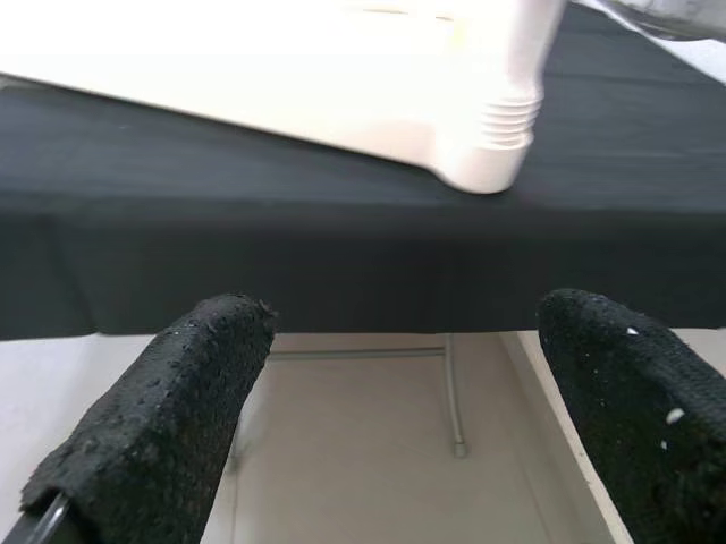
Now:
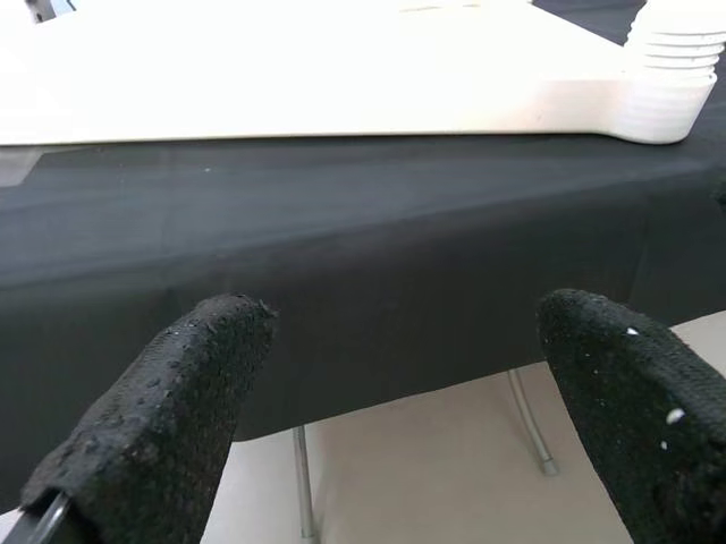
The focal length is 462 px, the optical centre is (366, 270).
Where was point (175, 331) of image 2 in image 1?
on the gripper
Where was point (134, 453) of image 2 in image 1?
on the gripper
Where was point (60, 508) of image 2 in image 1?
on the gripper
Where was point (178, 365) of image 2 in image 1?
on the gripper
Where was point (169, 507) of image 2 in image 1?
on the gripper
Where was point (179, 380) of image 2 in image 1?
on the gripper
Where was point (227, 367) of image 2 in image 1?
on the gripper
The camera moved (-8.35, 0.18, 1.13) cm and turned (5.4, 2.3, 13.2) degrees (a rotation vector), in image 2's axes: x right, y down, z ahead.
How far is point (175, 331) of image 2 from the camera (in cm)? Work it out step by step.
In image 1: it moves with the camera, so can't triangulate
Depth by eye ≈ 7.6 cm
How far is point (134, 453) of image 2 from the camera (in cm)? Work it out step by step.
In image 1: it moves with the camera, so can't triangulate
Depth by eye ≈ 5.5 cm
